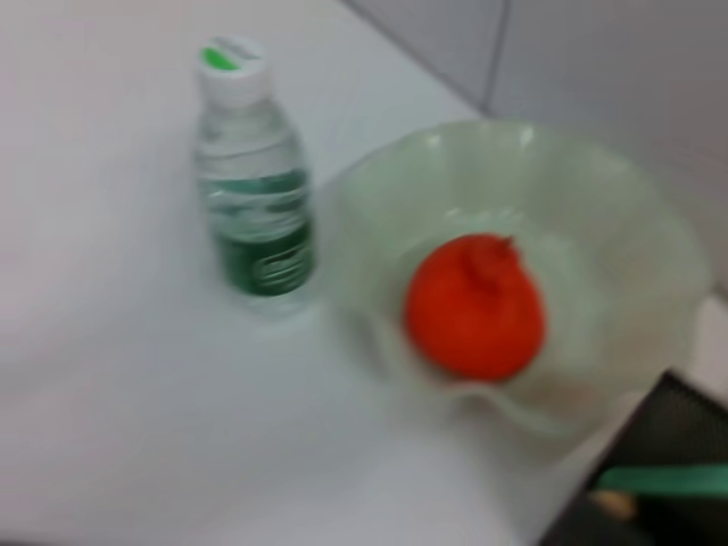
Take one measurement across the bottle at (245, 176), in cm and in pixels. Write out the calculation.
Actual size ≈ 5.4 cm
Edge pixels: (199, 187), (305, 163)
Apparent size = √((305 − 199)² + (187 − 163)²) = 109 px
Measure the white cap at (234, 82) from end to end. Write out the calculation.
Actual size ≈ 3.1 cm
Edge pixels: (234, 36), (234, 107)
Apparent size = 107 − 36 = 71 px
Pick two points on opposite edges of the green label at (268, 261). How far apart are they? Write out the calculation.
Actual size ≈ 5.0 cm
Edge pixels: (224, 268), (312, 255)
Apparent size = √((312 − 224)² + (268 − 255)²) = 89 px
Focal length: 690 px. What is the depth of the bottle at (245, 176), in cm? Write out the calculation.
Distance from the camera = focal length × actual size ÷ apparent size = 690 × 5.4 ÷ 109 = 34.2 cm
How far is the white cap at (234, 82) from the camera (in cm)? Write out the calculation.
Distance from the camera = focal length × actual size ÷ apparent size = 690 × 3.1 ÷ 71 = 30.1 cm
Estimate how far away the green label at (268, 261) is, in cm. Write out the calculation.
Distance from the camera = focal length × actual size ÷ apparent size = 690 × 5.0 ÷ 89 = 38.8 cm
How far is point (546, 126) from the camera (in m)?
0.50
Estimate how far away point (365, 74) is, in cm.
56.4
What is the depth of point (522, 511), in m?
0.36
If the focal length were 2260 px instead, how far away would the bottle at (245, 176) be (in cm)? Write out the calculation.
Distance from the camera = focal length × actual size ÷ apparent size = 2260 × 5.4 ÷ 109 = 112.0 cm
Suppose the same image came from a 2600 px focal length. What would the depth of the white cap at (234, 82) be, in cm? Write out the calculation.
Distance from the camera = focal length × actual size ÷ apparent size = 2600 × 3.1 ÷ 71 = 113.5 cm
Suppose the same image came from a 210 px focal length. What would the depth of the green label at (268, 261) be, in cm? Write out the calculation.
Distance from the camera = focal length × actual size ÷ apparent size = 210 × 5.0 ÷ 89 = 11.8 cm
